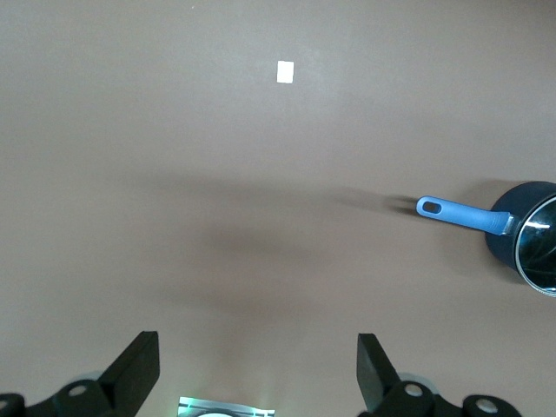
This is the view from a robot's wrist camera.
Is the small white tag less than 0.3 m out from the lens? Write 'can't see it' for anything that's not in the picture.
No

